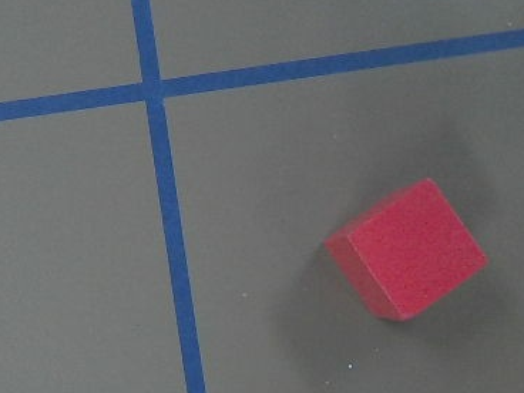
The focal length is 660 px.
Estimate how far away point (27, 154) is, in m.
0.359
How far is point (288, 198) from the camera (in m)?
0.360
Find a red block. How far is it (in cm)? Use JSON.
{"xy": [406, 252], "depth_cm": 30.9}
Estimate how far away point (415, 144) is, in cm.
36.1
